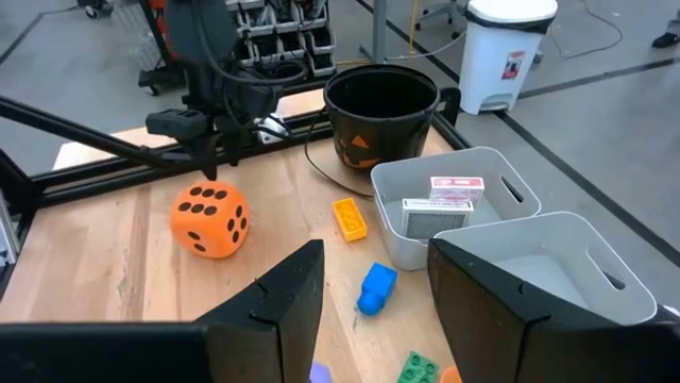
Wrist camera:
Query: What depth does the camera see point (370,138) at, in m?
Result: About 0.498 metres.
Query: What is the direct line distance between point (26,368) and point (328,196), in m?
Result: About 0.525 metres.
Query: Pick the nearer of point (26,368) and point (409,53).
Result: Point (26,368).
Query: whats closer to the camera point (526,252) or point (496,145)
Result: Point (526,252).
Query: Point (409,53) from point (526,252), distance, in m?
Result: About 2.642 metres.
Query: Which object lies further away from the lens, point (503,130) or point (328,196)?
Result: Point (503,130).
